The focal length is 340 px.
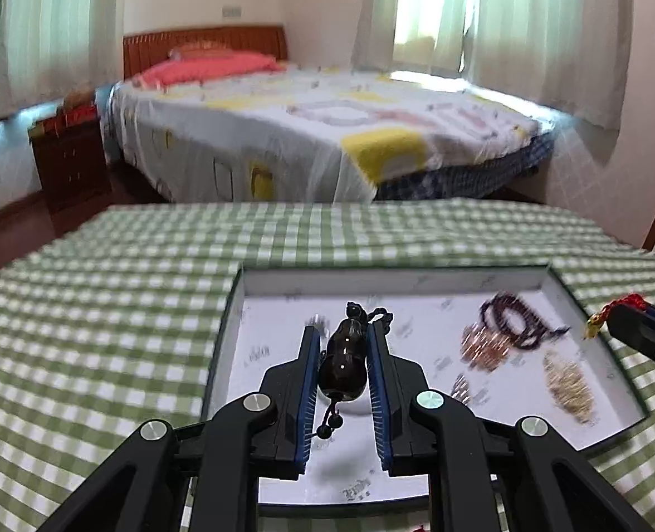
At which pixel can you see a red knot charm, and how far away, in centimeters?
(634,301), 12.6 centimeters

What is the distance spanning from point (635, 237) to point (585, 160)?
49.7 centimetres

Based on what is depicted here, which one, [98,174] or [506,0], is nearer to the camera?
[506,0]

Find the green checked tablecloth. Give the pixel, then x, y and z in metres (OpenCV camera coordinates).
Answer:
[78, 324], at (-0.256, 0.062, 0.278)

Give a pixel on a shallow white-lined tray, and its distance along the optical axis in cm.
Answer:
(601, 427), 19.2 cm

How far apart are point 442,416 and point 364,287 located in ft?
0.847

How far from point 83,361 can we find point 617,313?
391 millimetres

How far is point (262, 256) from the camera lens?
0.386 meters

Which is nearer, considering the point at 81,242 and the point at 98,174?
the point at 81,242

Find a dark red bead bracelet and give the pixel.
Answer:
[512, 318]

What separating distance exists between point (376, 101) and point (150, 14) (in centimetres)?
196.6

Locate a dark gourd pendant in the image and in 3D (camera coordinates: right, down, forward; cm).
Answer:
(342, 364), at (0.5, 3.3, 11.1)

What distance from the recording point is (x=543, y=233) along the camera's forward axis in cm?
49.7

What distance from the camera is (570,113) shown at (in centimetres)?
123.1

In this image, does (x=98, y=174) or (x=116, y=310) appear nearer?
(x=116, y=310)

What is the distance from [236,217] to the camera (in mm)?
479

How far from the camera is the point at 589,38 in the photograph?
3.107 feet

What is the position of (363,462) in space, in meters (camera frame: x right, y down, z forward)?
(0.022, 0.129, 0.197)

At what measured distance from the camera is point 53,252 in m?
0.386

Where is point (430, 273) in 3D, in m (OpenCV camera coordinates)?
(0.101, 0.008, 0.323)

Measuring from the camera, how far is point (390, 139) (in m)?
0.604

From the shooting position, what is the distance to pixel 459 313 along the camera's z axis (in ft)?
1.028
